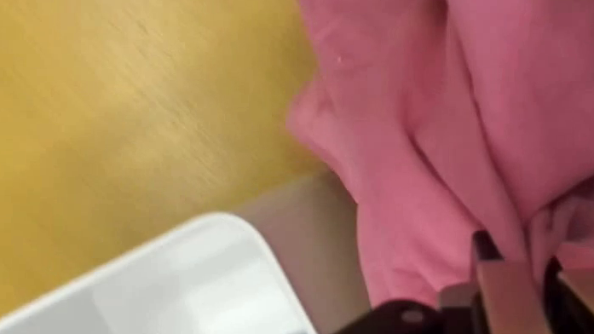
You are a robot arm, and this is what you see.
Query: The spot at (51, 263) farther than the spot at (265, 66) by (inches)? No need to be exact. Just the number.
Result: 5
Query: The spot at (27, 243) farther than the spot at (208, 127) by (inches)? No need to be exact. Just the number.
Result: 4
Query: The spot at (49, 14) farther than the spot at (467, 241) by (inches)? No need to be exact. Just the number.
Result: 15
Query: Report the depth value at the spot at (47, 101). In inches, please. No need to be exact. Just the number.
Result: 22
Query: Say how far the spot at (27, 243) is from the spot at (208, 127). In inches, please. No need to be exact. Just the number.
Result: 9
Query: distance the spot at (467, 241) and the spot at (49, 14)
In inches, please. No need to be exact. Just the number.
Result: 18
